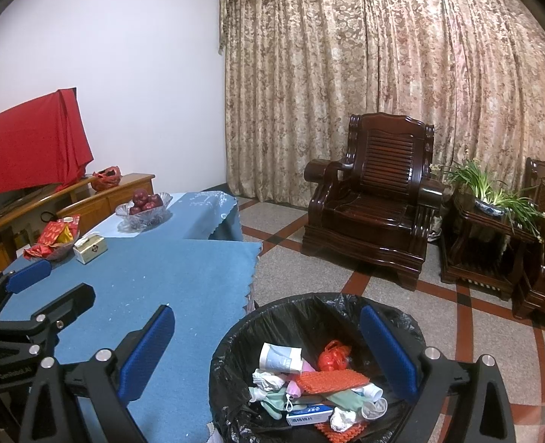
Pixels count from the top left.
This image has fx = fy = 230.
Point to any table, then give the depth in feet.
x=177, y=284, 1.7 ft
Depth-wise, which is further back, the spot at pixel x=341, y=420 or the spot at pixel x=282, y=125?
the spot at pixel x=282, y=125
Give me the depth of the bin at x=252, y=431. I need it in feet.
0.6 ft
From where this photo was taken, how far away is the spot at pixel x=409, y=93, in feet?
4.7 ft
